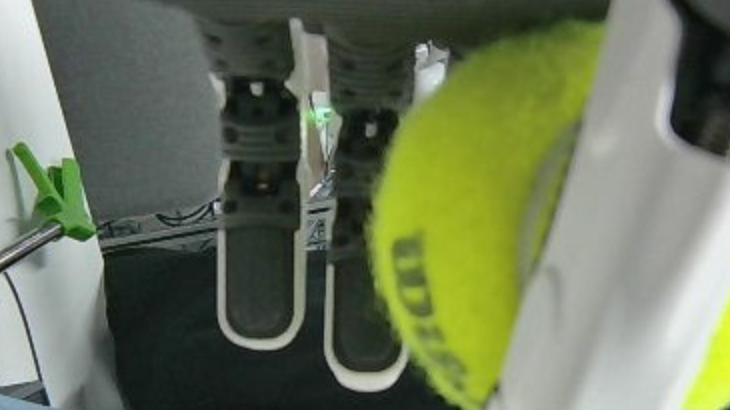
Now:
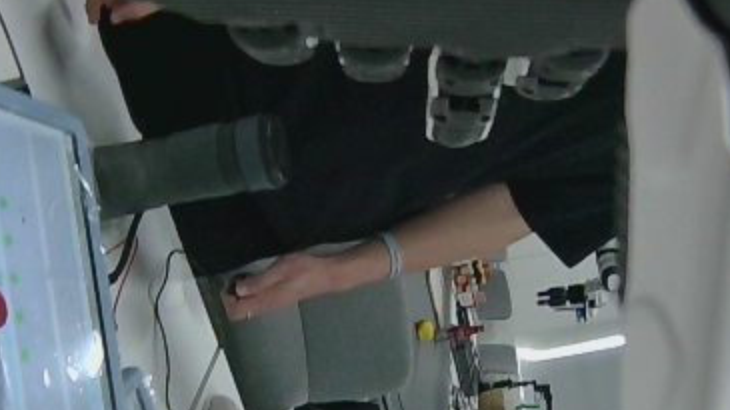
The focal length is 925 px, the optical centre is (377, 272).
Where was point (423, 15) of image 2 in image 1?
on the gripper
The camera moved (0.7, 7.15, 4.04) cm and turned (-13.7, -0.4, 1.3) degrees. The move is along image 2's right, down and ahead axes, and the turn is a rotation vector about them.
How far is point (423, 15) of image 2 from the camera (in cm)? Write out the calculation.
Same point in image 1: it moves with the camera, so can't triangulate
Depth by eye ≈ 9.6 cm
